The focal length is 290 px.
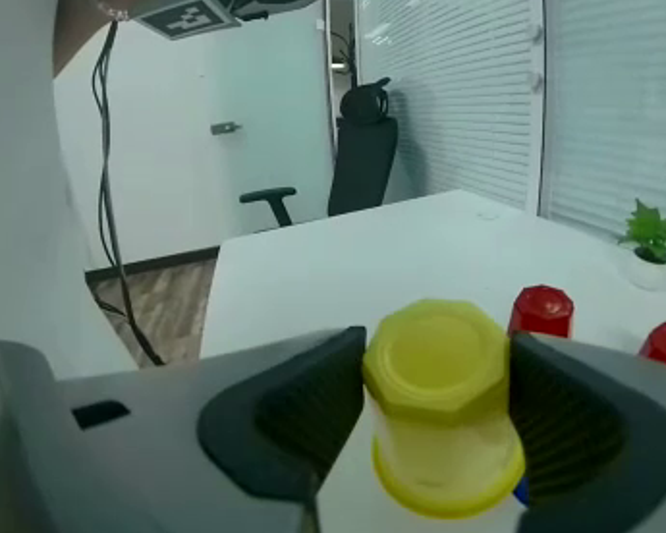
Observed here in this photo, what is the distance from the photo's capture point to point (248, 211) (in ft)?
7.594

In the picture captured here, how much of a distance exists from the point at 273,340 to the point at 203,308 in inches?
69.06

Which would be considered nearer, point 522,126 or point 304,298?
point 304,298

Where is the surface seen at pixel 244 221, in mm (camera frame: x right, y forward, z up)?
(-693, 2347, 331)

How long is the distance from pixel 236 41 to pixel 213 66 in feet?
0.797

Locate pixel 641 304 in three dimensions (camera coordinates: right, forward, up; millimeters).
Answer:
(341, 221, -68)

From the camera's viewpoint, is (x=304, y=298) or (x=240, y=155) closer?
(x=304, y=298)

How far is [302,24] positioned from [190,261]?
2010mm

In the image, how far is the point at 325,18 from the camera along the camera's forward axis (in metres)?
1.758

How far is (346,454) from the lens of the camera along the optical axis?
0.708ft

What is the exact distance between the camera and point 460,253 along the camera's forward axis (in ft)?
1.396

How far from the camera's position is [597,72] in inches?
10.54

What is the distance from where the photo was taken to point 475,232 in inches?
18.66

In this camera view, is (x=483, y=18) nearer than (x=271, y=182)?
Yes

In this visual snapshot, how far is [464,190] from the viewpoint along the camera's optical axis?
0.734 meters

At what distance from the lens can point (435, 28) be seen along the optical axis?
24.70 inches

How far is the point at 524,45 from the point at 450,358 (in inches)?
24.82

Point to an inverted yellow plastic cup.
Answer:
[437, 450]
